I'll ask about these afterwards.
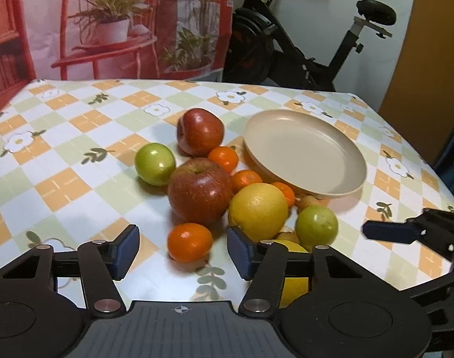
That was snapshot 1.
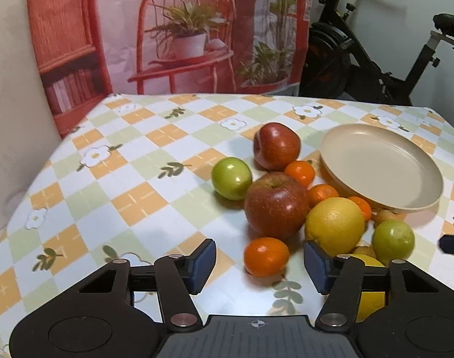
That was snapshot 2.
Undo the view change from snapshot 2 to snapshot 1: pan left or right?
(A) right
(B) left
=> (B) left
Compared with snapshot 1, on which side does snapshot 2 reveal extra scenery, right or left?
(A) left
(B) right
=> (A) left
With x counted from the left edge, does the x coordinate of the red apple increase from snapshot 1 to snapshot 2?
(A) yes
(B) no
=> (A) yes
